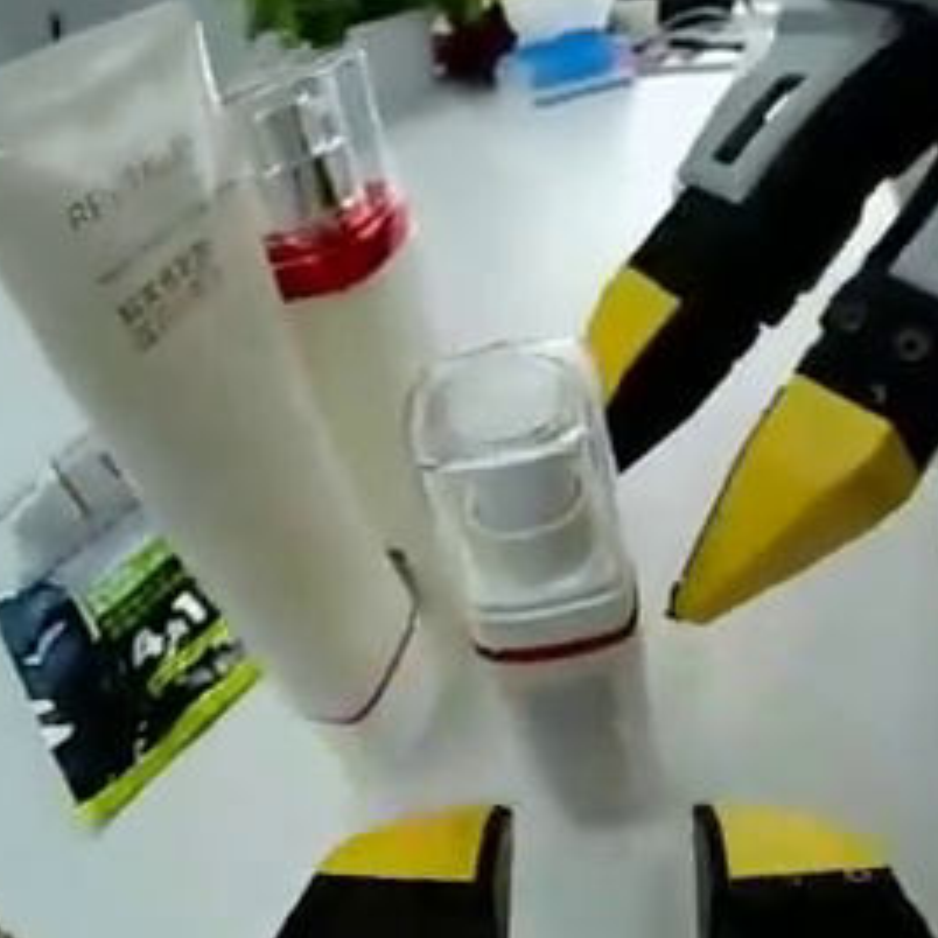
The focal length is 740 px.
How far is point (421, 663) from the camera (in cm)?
19.5
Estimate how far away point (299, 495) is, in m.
0.137
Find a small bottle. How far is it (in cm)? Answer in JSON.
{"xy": [502, 418], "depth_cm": 10.2}
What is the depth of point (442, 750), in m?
0.196
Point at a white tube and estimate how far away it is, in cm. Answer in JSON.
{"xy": [75, 152], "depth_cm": 8.2}
